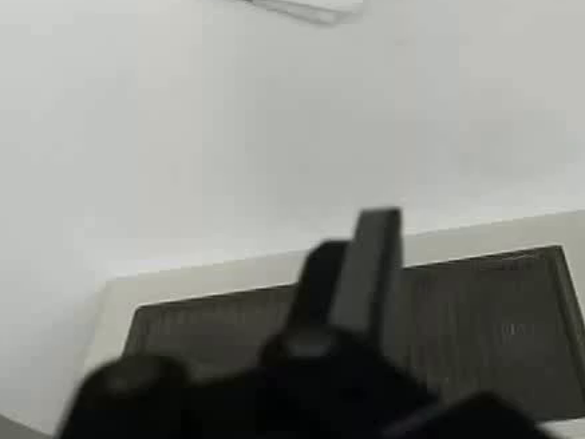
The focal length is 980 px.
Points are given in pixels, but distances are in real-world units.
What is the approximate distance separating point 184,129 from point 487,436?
0.797 meters

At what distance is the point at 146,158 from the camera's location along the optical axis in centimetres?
89.9

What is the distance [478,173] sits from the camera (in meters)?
0.874

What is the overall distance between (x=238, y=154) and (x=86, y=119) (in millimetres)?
129

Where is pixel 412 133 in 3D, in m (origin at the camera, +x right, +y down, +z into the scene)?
(0.105, -0.076, 0.857)

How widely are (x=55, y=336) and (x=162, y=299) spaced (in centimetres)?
13.1

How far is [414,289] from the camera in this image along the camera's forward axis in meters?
0.870

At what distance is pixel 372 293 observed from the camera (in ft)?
0.433

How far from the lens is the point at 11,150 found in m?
0.907

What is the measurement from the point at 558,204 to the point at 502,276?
0.316ft

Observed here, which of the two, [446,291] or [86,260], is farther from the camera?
[86,260]

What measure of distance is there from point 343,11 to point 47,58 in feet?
0.806

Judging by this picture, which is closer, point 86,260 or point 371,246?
point 371,246

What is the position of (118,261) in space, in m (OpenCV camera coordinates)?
(-0.157, 0.037, 0.968)

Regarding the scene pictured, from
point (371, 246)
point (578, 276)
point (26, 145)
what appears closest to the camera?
point (371, 246)

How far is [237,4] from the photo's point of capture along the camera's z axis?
2.639 ft

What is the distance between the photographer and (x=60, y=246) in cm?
96.4

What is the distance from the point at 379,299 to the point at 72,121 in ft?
2.562

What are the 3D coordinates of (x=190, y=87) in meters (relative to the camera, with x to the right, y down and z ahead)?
(-0.083, -0.112, 0.853)

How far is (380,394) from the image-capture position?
11.0 centimetres

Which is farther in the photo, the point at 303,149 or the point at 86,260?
the point at 86,260

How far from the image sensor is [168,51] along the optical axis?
83.5 centimetres

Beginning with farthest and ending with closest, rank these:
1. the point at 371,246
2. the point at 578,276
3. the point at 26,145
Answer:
the point at 26,145
the point at 578,276
the point at 371,246
